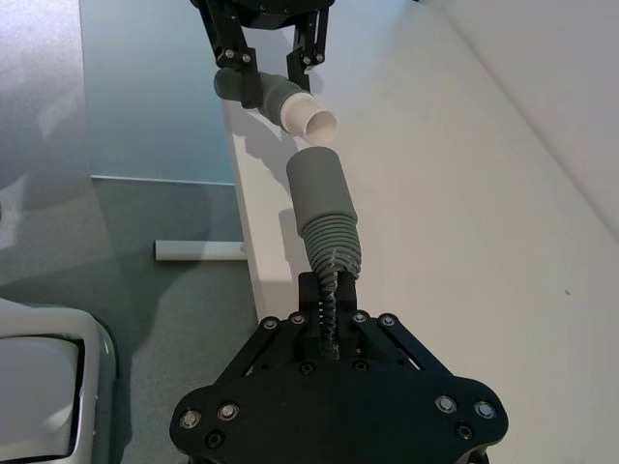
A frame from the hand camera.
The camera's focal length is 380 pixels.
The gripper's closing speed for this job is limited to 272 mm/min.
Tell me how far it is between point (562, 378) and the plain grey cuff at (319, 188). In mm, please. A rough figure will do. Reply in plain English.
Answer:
My estimate is 298 mm.
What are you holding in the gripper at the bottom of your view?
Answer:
I'm holding a grey ribbed hose with a smooth cuff at its end.
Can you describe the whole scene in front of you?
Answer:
Two black grippers face each other over a white surface, one at the bottom of the view and one at the top. The lower one holds a grey ribbed hose with a smooth cuff, while the upper one holds a grey piece with an open white tube end pointing towards the cuff. To the left, beyond the edge of the surface, there is a grey floor, a white tube-like bar and part of a white and grey object.
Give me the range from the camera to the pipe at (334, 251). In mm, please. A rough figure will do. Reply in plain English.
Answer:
The depth is 171 mm.
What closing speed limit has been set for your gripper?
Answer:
272 mm/min
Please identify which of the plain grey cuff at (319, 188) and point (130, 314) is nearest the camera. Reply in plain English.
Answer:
Looks like the plain grey cuff at (319, 188).
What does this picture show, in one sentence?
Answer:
Two black robot grippers hold a grey ribbed hose and a grey and white tube close together above a white surface.
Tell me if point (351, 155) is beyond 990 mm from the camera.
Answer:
No.
